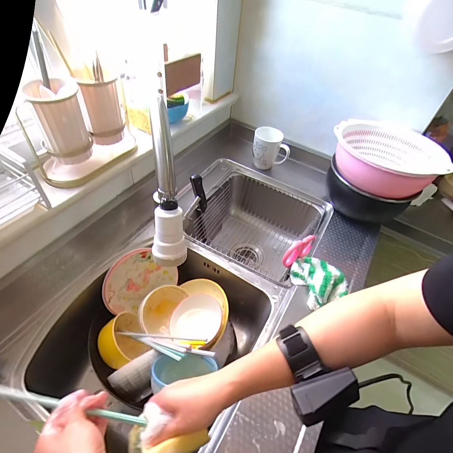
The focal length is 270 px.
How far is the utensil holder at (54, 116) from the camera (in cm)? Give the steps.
Edge pixels: (61, 78), (61, 163)
Real span ≈ 15.5 cm
Span in pixels = 163 - 78 = 85 px
Depth = focal length × real span / span in pixels = 270 × 15.5 / 85 = 49.2 cm
